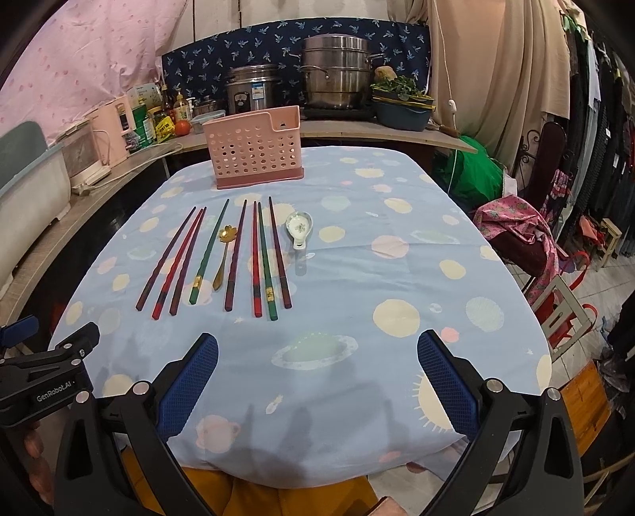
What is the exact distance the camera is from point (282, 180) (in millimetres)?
472

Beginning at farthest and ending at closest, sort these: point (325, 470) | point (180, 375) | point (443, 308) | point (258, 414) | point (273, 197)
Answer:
point (273, 197) > point (443, 308) > point (258, 414) > point (325, 470) > point (180, 375)

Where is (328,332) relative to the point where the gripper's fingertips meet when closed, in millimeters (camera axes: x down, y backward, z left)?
(25, -95, -7)

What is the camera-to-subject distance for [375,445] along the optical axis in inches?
5.75

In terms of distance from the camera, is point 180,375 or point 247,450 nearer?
point 180,375

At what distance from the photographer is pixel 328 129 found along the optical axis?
0.707 metres

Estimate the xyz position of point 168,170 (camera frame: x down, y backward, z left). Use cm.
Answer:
(-35.7, -73.8, 55.8)

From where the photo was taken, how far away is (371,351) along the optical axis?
0.681 feet

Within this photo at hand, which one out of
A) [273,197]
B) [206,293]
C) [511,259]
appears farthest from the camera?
[511,259]

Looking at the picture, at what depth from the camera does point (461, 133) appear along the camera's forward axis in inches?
41.45

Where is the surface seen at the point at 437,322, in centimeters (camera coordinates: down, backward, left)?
(5.6, -22.4, -11.9)

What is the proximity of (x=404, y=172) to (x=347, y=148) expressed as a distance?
21.4 centimetres

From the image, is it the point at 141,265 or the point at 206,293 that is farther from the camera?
the point at 141,265

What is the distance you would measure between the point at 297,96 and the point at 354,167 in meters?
0.923

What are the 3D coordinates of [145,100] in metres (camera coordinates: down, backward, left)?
(-0.867, -0.814, 0.906)

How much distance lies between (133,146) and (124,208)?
1.100 feet

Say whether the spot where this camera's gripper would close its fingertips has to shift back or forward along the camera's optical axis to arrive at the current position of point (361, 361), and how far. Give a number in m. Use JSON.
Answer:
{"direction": "forward", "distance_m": 0.071}

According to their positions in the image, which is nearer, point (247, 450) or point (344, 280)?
point (247, 450)

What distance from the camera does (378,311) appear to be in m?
0.238

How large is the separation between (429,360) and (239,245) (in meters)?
0.286

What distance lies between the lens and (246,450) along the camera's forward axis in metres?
0.144

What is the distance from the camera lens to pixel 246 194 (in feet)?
1.441

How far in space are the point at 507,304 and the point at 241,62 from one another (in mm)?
1444

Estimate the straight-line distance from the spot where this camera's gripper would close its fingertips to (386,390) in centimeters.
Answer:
9.9

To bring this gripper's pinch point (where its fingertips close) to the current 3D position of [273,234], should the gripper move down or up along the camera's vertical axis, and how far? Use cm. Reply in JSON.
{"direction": "up", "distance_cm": 8.2}

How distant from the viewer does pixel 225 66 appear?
2.992 ft

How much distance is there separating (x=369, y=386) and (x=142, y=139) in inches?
43.56
